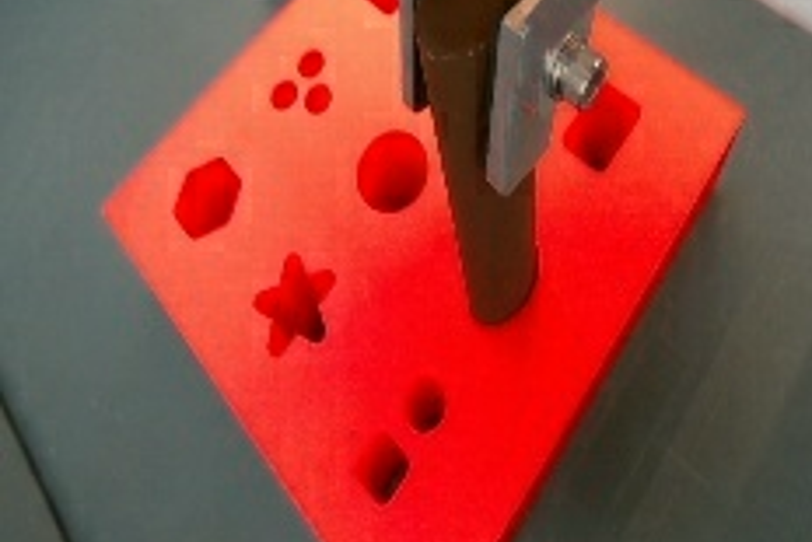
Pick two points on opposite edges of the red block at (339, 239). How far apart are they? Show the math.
Physical size ≈ 23.2 cm
Opposite edges: (168, 137), (592, 390)
Size in pixels = √((592 - 168)² + (390 - 137)²) = 494 px
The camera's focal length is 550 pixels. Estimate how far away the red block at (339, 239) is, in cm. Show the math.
Depth = focal length × physical size / size in pixels = 550 × 23.2 / 494 = 25.8 cm
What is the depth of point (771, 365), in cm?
25.4
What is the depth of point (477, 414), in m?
0.22
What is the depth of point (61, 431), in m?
0.29
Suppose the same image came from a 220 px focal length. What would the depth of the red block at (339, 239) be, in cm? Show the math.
Depth = focal length × physical size / size in pixels = 220 × 23.2 / 494 = 10.3 cm
